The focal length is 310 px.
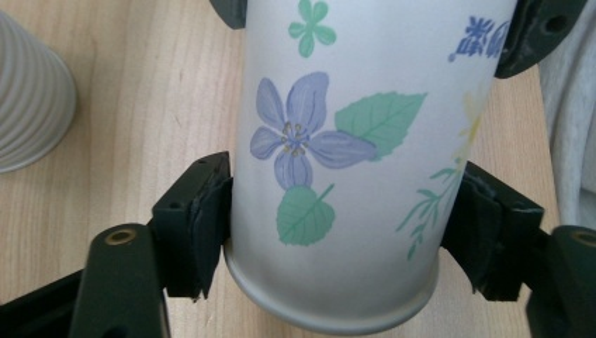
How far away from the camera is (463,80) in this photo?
0.159 ft

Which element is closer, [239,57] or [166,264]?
[166,264]

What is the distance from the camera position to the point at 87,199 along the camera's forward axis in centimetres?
14.9

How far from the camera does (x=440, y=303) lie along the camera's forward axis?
152mm

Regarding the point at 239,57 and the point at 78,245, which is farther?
the point at 239,57

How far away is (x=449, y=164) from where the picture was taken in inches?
2.14

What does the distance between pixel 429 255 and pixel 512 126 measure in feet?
0.499

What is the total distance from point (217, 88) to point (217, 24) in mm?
39

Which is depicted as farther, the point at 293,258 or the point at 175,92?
the point at 175,92

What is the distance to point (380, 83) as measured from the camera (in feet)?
0.151

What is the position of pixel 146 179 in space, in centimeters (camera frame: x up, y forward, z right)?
(-0.5, 15.3, -7.6)

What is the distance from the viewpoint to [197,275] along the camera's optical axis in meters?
0.061

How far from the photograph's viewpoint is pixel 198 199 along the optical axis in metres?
0.063

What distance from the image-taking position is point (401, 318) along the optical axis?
0.213 feet

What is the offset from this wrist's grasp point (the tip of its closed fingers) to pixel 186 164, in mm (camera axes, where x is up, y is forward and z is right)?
(10, 42, -67)

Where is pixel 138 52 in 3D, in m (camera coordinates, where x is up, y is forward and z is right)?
(0.064, 0.166, -0.087)

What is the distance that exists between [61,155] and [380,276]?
0.167m

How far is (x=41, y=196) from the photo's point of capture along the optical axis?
0.486 ft

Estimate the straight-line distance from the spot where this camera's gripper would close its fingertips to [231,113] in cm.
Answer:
7.7

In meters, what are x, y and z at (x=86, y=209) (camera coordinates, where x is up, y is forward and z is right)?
(-0.019, 0.148, -0.104)

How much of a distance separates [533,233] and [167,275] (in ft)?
0.239

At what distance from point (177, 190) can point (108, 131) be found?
0.119 metres

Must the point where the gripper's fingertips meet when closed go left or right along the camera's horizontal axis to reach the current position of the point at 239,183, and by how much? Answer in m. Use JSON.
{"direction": "left", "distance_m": 0.022}

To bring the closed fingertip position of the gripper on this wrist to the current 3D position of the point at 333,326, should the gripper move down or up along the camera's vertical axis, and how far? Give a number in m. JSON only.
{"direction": "down", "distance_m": 0.024}

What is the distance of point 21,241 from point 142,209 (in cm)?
5.6
